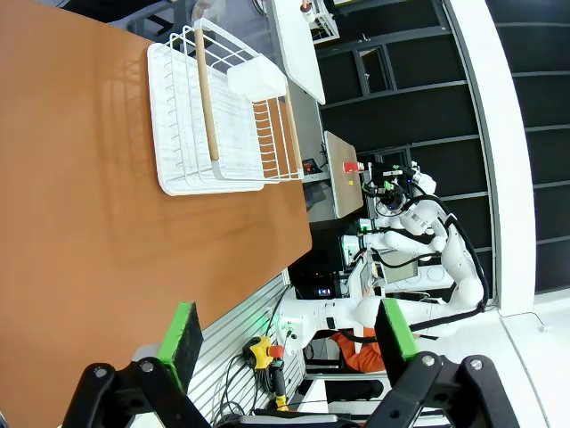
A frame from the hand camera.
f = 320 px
<question>Please report the distance between the lens and the surface at 361,17. Report lengths in m. Digits only.</question>
<answer>4.60</answer>
<question>Please report the distance between the lens and the surface at 558,234. Report lengths in m. Digits only.</question>
<answer>3.45</answer>
<question>Please report the distance between the lens and the surface at 525,305. Report lengths in m. Digits only.</question>
<answer>3.62</answer>
<question>Please report the distance between the lens and the surface at 399,96. Report lengths in m. Digits only.</question>
<answer>4.51</answer>
<question>Please report the distance between the lens and the surface at 556,291. Report lengths in m. Digits only.</question>
<answer>3.49</answer>
<question>Please report the distance between the lens and the surface at 213,251. Report lengths in m. Digits only.</question>
<answer>0.68</answer>
<question>How far does the camera sit from the surface at 305,268 (m)? Digits only.</question>
<answer>2.28</answer>
<question>how far away is the surface at 399,96 from the surface at 556,291
Report lengths in m. Digits only.</question>
<answer>3.86</answer>
